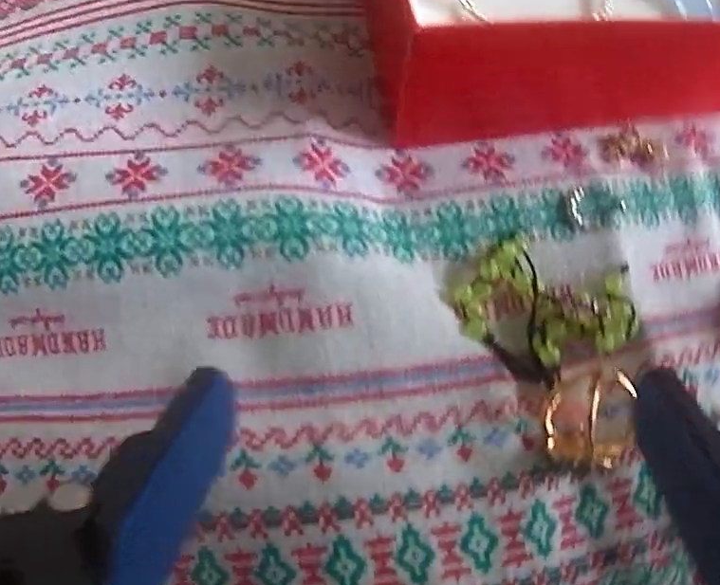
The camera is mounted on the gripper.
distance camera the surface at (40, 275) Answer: Approximately 152mm.
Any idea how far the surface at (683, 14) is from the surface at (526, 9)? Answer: 60mm
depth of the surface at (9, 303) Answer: Roughly 152mm from the viewpoint.
